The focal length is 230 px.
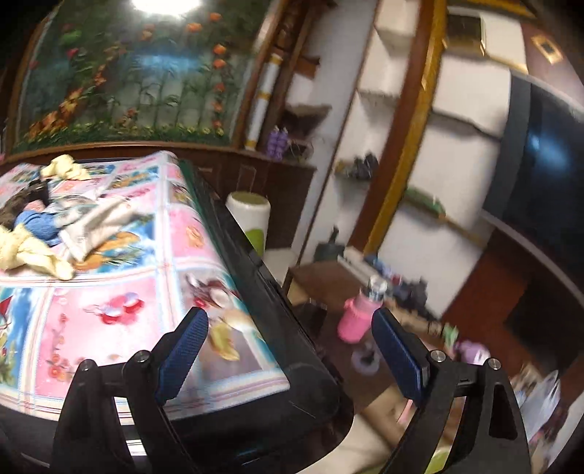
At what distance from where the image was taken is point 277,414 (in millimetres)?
123

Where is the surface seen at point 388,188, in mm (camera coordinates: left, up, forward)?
(-498, 292, 1023)

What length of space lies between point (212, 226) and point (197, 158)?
3.951ft

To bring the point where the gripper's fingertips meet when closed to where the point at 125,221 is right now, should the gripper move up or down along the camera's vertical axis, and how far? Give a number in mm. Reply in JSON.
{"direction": "up", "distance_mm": 72}

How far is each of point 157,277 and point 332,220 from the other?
1269mm

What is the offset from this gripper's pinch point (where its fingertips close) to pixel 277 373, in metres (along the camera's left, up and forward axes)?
(0.010, -0.060, 0.023)

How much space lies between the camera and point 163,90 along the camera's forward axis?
98.9cm

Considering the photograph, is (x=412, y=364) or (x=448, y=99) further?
(x=448, y=99)

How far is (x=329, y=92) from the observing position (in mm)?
1433

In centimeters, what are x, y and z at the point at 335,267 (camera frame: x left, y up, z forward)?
(-23.3, -10.3, 111.4)

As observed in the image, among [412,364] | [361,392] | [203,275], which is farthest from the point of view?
[361,392]

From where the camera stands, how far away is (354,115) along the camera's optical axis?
1051mm

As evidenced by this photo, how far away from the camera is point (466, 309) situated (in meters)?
0.798

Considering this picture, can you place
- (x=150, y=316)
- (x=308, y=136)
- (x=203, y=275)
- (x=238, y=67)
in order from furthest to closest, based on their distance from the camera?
(x=308, y=136)
(x=238, y=67)
(x=203, y=275)
(x=150, y=316)

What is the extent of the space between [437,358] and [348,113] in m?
1.268

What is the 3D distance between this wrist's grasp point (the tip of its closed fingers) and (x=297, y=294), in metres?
0.859

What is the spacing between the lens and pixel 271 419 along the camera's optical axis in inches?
4.66

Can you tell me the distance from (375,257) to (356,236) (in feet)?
0.513

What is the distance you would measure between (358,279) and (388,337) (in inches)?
39.93

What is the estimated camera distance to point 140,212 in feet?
0.965

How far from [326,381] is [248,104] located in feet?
5.136

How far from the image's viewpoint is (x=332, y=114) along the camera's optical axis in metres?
1.442

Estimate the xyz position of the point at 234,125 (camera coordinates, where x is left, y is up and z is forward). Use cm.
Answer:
(37.2, 82.9, 135.0)

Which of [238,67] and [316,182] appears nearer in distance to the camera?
[238,67]

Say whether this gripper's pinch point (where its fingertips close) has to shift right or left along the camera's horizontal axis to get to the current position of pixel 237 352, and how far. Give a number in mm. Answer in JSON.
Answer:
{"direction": "left", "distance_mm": 41}

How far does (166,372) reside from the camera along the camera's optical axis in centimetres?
6.3
